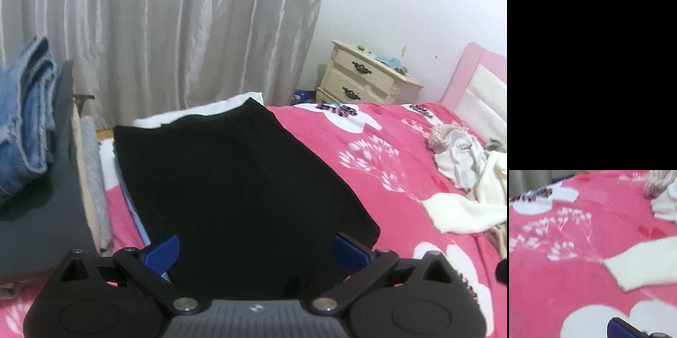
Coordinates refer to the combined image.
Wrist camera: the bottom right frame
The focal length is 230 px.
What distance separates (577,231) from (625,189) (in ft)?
0.803

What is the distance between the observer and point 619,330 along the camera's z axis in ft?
0.390

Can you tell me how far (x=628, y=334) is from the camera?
0.110 m

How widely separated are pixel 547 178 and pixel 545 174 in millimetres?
31

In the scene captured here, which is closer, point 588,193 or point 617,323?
point 617,323

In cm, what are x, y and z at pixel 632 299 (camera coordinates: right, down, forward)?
(6.6, 7.2, 37.5)

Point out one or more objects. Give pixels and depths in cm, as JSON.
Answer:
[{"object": "pink bedspread", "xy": [559, 290], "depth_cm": 37.7}]

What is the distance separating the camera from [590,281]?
398mm

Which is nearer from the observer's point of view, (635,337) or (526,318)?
(635,337)

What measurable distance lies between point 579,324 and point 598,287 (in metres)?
0.078

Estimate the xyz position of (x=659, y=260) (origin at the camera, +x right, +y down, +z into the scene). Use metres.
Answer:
(0.128, 0.010, 0.434)

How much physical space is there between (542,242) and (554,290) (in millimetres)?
129

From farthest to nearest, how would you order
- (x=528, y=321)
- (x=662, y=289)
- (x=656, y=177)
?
(x=656, y=177)
(x=662, y=289)
(x=528, y=321)

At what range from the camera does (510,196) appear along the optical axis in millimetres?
1411

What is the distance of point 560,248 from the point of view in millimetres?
457

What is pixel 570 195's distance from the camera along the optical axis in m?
0.610

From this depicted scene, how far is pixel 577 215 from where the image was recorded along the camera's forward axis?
55.1cm

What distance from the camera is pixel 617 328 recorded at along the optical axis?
12.1 centimetres
